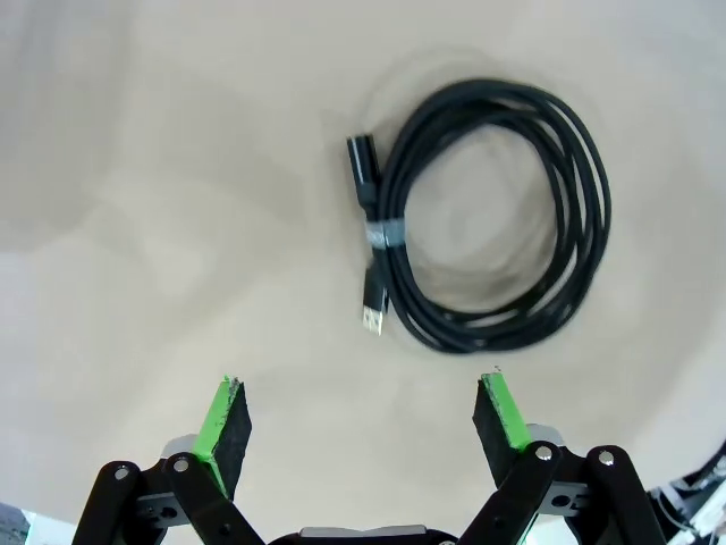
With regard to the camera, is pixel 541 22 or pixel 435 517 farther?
pixel 435 517

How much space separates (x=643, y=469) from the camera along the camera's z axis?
0.386m

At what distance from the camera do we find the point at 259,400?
0.234 metres

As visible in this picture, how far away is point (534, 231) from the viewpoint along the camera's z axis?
8.71 inches

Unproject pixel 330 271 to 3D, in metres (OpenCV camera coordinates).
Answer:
(-0.016, -0.005, 0.209)

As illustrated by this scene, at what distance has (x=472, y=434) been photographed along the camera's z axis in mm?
280

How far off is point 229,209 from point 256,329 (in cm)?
6.6

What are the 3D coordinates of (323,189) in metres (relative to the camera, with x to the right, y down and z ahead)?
(-0.018, -0.044, 0.191)

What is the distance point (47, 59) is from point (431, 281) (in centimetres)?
23.6

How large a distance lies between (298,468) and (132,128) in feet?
0.765

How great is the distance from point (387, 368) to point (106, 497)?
7.07 inches

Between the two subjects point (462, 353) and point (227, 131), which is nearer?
point (227, 131)

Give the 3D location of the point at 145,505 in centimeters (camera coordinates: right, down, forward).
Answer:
(-5.8, 6.0, 8.8)

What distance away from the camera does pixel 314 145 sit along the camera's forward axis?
18.3 cm

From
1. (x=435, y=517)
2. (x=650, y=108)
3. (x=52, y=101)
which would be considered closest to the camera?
(x=52, y=101)

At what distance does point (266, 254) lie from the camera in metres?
0.199

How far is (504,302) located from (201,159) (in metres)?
0.184

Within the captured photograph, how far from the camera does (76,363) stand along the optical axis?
0.202m

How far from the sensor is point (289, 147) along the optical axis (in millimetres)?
181

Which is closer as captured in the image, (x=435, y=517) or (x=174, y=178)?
(x=174, y=178)

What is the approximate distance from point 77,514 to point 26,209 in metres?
0.270

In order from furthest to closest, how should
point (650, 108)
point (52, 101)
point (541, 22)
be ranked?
point (650, 108), point (541, 22), point (52, 101)

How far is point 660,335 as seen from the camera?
28.6cm
